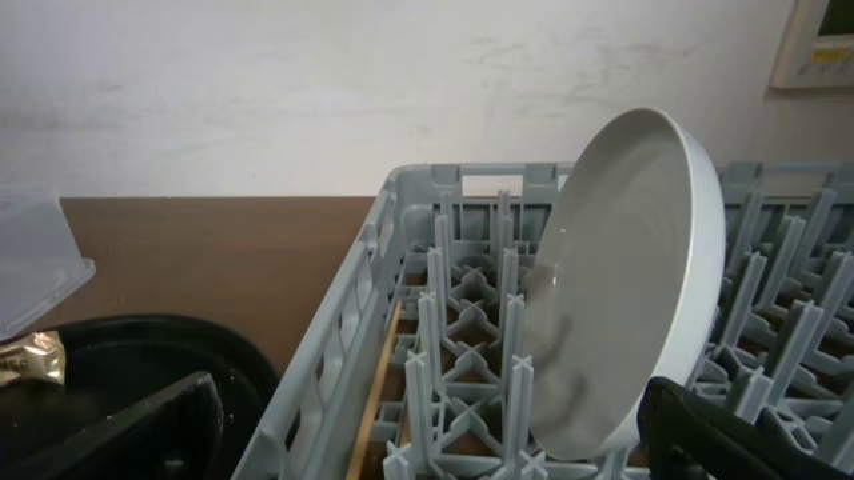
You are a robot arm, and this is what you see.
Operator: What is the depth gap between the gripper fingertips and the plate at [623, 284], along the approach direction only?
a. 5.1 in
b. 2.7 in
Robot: a
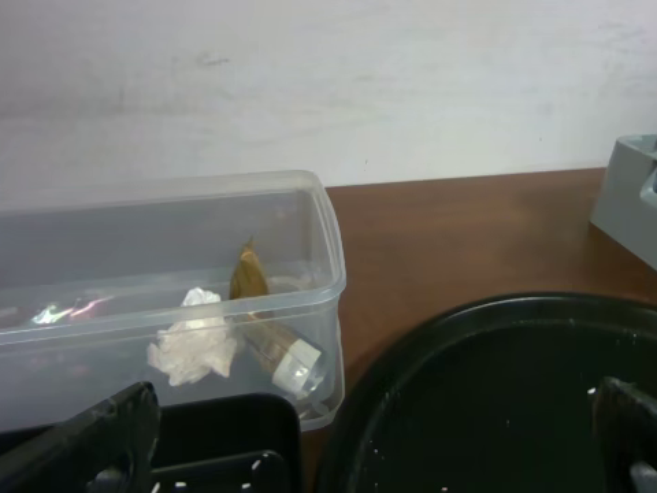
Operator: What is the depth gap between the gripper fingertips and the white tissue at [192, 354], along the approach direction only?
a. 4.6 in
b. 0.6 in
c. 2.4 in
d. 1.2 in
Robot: a
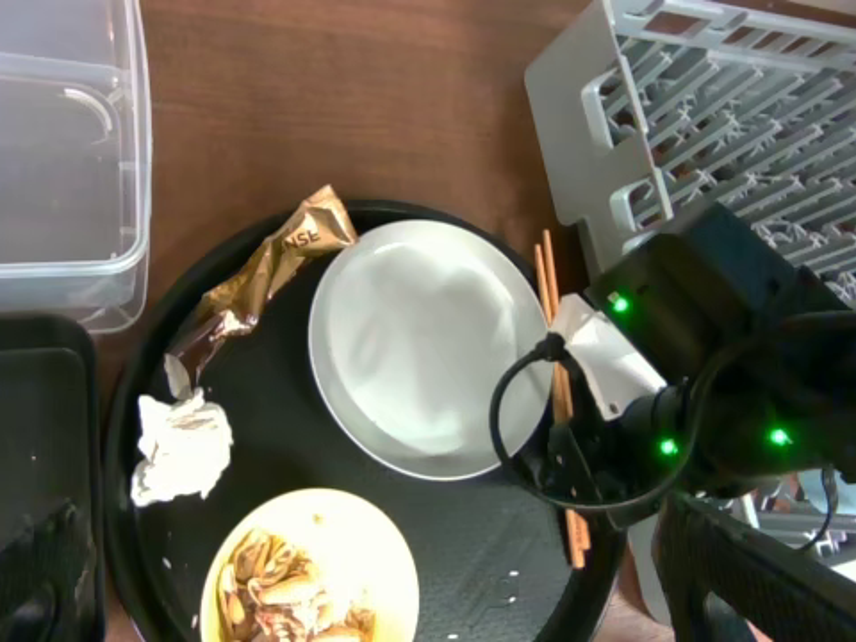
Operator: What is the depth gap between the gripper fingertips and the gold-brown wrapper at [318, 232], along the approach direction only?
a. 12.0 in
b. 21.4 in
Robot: a
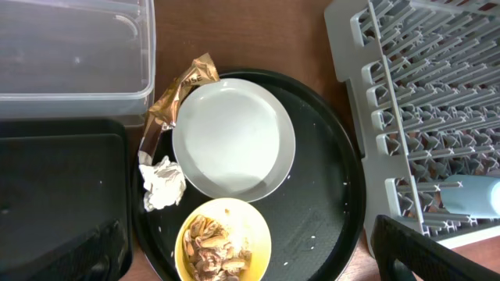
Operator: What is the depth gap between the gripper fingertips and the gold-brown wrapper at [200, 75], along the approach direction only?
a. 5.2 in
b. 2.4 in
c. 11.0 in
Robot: c
